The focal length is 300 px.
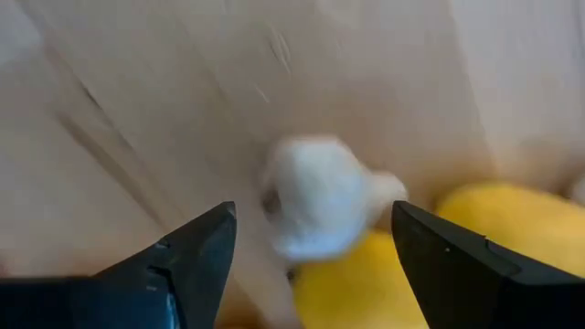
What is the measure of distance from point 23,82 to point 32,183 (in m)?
0.045

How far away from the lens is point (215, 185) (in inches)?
5.34

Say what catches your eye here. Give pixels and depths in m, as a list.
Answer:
- whitish garlic bulb (319, 197): 0.099 m

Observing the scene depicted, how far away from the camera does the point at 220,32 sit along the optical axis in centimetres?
11.3

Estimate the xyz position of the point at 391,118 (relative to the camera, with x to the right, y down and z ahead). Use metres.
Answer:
(0.043, -0.019, 0.128)

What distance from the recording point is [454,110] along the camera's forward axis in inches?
5.05

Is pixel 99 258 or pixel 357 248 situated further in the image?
pixel 99 258

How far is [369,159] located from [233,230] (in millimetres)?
69

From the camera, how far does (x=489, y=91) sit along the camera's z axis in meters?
0.126

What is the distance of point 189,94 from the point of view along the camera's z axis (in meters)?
0.121

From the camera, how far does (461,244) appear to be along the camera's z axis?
0.075m

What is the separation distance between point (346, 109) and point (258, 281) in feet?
0.328

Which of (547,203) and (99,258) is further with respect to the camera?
(99,258)

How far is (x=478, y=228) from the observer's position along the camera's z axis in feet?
0.400

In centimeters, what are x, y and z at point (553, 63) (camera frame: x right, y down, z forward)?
(10.9, -4.2, 12.3)

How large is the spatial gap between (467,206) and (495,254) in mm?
70

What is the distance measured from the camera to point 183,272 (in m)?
0.067

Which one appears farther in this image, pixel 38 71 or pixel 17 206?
pixel 17 206
